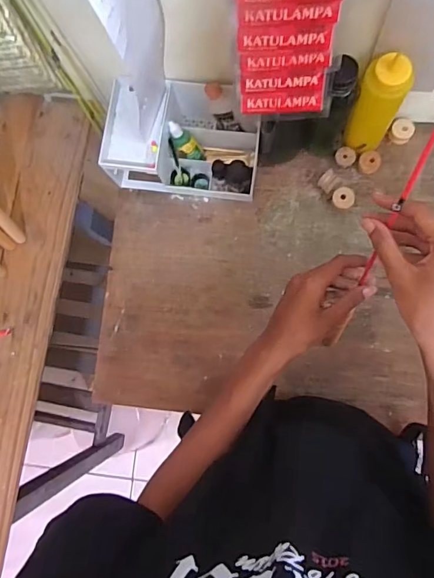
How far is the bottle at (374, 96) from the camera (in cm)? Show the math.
Opposite edges: (401, 53), (353, 149)
Real span ≈ 15.2 cm
Span in pixels = √((401 − 353)² + (149 − 53)²) = 107 px
Focal length ≈ 450 px
Depth = focal length × real span ÷ span in pixels = 450 × 15.2 ÷ 107 = 63.9 cm
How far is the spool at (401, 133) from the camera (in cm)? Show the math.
Opposite edges: (401, 118), (401, 145)
Real span ≈ 4.3 cm
Span in pixels = 145 − 118 = 27 px
Depth = focal length × real span ÷ span in pixels = 450 × 4.3 ÷ 27 = 71.7 cm
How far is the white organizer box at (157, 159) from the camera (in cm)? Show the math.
Opposite edges: (101, 141), (259, 141)
Real span ≈ 24.8 cm
Span in pixels = 259 − 101 = 158 px
Depth = focal length × real span ÷ span in pixels = 450 × 24.8 ÷ 158 = 70.6 cm
